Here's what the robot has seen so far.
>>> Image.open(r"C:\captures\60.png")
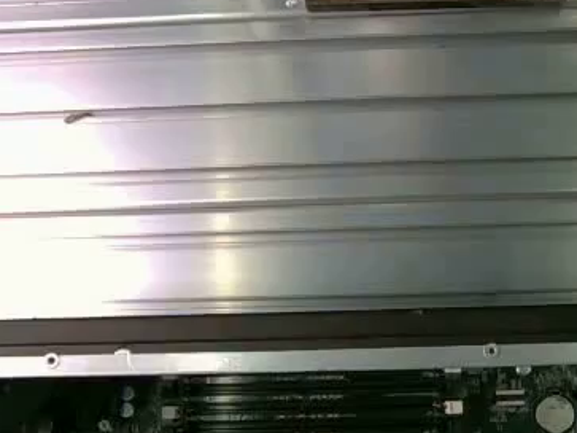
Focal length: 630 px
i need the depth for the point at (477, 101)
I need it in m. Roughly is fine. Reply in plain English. Somewhere near 0.38 metres.
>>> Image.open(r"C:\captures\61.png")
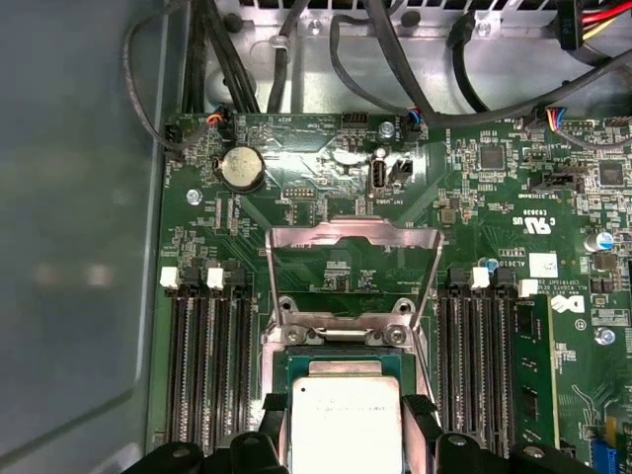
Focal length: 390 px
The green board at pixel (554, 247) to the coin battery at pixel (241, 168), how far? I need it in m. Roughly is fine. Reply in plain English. Straight line: 0.15 metres.
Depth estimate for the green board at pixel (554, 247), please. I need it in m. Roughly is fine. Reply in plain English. 0.19 metres from the camera.
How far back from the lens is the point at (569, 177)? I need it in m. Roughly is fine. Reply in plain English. 0.18 metres from the camera.
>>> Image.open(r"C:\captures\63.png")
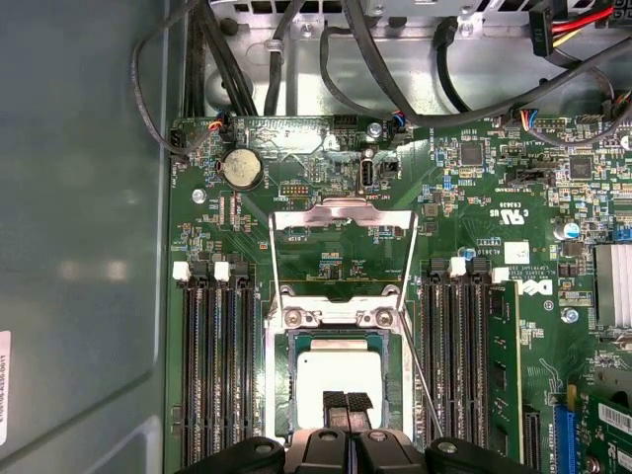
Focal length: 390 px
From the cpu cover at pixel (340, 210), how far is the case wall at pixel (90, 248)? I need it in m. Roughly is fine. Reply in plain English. It's about 0.10 metres.
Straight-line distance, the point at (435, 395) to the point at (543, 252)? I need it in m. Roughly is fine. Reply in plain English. roughly 0.09 metres
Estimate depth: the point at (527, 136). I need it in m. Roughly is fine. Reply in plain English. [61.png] I'd estimate 0.19 metres.
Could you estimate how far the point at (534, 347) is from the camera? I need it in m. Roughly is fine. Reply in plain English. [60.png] Somewhere near 0.18 metres.
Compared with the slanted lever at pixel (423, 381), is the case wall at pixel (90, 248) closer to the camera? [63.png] Yes.
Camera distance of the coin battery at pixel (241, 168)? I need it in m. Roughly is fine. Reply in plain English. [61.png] It's 0.19 metres away.
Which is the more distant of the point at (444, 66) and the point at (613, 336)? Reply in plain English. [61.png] That's the point at (444, 66).
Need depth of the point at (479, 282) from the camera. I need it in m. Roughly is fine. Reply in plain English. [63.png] Depth: 0.19 metres.
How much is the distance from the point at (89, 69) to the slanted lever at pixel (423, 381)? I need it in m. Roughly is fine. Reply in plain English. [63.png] approx 0.20 metres
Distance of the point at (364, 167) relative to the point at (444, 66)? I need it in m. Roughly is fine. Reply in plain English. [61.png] It comes to 0.08 metres.
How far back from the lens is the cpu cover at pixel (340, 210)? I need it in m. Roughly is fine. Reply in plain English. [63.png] The camera is 0.16 metres from the cpu cover at pixel (340, 210).
